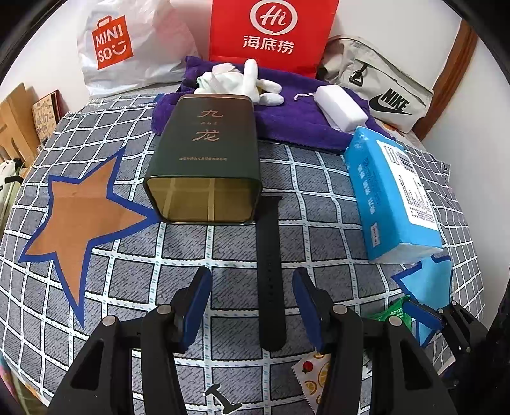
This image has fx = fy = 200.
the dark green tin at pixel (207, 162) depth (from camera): 5 inches.
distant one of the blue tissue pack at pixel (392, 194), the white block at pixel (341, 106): The white block.
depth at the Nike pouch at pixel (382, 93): 12 inches.
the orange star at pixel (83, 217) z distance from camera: 6 inches.
